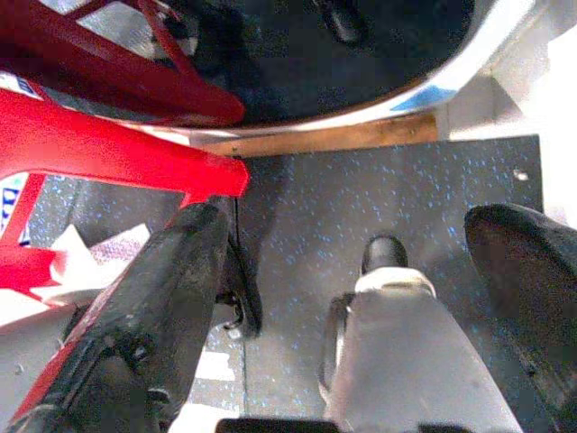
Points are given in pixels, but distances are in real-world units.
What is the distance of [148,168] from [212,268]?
42.5 cm

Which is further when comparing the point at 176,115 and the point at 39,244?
the point at 39,244

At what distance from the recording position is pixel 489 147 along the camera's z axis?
1.912ft

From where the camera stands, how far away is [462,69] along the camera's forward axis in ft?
1.57

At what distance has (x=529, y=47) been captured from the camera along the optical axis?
60.6cm

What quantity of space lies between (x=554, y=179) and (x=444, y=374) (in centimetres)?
55.5

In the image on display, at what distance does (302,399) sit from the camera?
25.24 inches

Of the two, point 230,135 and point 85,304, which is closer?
point 85,304

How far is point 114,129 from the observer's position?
16.38 inches

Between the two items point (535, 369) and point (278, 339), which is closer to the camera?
point (535, 369)

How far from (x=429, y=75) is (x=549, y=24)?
24.0 cm

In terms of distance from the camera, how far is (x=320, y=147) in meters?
0.70

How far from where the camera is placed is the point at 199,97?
55.5 centimetres

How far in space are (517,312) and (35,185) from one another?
0.79 meters

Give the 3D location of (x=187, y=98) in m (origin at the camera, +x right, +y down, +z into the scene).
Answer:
(-0.151, -0.167, 0.533)

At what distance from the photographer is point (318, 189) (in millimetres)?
636

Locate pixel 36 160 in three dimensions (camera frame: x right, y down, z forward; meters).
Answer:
(-0.238, -0.050, 0.340)

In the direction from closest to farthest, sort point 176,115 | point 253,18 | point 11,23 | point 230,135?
point 11,23 < point 176,115 < point 253,18 < point 230,135

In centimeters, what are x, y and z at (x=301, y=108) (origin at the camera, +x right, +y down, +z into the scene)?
(1.9, -17.3, 60.6)

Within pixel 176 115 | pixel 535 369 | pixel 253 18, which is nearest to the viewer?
pixel 535 369

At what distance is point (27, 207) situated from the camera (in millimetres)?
669

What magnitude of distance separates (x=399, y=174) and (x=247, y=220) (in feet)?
0.91

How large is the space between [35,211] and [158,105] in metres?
0.49
